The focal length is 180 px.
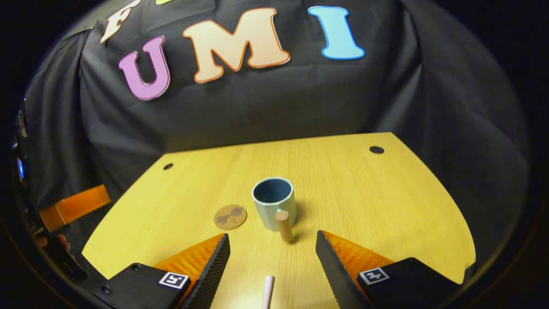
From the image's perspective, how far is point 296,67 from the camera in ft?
1.801

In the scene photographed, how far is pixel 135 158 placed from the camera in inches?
27.92

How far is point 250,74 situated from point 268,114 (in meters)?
0.194

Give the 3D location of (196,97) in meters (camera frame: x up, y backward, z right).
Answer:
(0.263, -0.613, -0.313)

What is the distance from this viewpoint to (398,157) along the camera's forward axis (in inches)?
17.64

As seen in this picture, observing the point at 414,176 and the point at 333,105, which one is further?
the point at 333,105

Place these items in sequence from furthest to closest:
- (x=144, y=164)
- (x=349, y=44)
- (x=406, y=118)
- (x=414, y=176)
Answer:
(x=144, y=164), (x=406, y=118), (x=349, y=44), (x=414, y=176)

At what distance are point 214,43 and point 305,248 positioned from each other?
0.757 metres

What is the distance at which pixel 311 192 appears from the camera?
403 millimetres

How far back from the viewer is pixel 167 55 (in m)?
0.485

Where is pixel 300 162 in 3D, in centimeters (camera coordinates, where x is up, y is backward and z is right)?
(-2.8, -54.1, 8.1)

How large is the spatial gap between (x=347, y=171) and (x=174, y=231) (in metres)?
0.492

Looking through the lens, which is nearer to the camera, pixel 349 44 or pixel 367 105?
pixel 349 44

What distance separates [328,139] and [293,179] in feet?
0.935

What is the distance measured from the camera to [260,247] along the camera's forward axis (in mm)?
287

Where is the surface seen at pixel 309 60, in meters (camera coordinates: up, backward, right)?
(0.386, -0.532, 0.126)

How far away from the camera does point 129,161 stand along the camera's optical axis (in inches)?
28.18

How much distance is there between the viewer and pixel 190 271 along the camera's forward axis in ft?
0.232

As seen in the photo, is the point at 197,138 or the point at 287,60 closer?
the point at 287,60

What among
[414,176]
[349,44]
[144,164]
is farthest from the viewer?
[144,164]

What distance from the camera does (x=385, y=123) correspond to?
622 millimetres

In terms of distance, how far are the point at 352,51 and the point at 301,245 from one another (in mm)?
705

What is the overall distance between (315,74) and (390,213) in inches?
21.67
